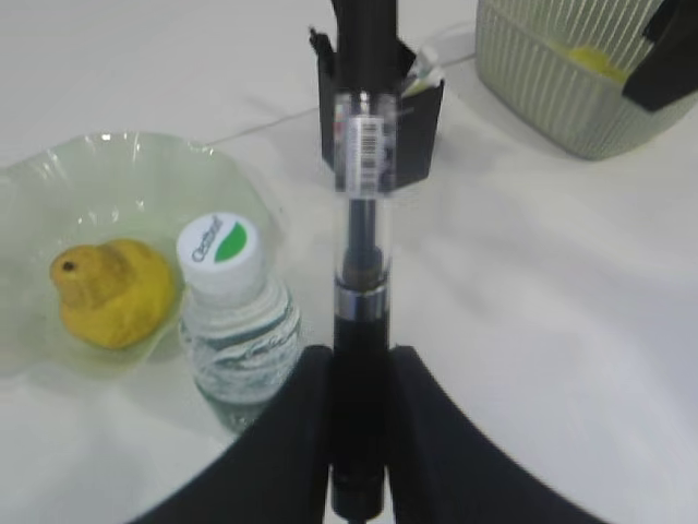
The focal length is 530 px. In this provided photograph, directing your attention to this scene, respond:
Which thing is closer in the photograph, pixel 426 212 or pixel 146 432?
pixel 146 432

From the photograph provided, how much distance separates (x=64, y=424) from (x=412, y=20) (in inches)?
21.99

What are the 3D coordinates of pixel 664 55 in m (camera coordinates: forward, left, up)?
(0.276, -0.161, 0.097)

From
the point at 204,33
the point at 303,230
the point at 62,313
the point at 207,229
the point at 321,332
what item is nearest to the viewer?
the point at 207,229

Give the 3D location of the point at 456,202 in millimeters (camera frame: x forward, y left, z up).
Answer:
(466, -93, 36)

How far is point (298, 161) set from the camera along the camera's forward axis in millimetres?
499

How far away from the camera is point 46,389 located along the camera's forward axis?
1.178 ft

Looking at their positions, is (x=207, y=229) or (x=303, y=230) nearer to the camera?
(x=207, y=229)

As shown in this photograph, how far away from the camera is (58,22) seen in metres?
0.643

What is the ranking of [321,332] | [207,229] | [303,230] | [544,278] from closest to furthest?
[207,229] < [321,332] < [544,278] < [303,230]

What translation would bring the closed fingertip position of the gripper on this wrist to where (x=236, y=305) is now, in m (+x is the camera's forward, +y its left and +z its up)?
(0.104, 0.050, 0.006)

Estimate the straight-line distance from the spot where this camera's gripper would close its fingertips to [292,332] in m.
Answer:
0.145

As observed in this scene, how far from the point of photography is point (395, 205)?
0.464 metres

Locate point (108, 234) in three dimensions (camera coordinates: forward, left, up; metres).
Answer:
(0.436, 0.195, 0.008)

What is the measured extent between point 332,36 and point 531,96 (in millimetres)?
251

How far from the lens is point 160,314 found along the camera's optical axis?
364mm

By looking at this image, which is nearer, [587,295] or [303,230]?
[587,295]

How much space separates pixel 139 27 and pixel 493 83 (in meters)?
0.415

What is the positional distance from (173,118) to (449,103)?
0.279 meters

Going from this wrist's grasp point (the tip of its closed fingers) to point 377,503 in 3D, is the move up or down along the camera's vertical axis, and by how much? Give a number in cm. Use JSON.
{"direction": "down", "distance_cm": 2.0}

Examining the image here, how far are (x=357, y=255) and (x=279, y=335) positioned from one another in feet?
0.529

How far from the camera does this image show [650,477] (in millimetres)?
322

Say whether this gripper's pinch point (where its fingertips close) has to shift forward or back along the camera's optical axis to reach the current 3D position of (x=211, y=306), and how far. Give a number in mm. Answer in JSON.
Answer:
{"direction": "forward", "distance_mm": 102}

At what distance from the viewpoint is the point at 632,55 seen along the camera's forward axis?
551mm

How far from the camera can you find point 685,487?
1.043 feet

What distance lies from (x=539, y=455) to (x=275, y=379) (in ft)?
0.584

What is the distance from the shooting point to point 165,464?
0.329m
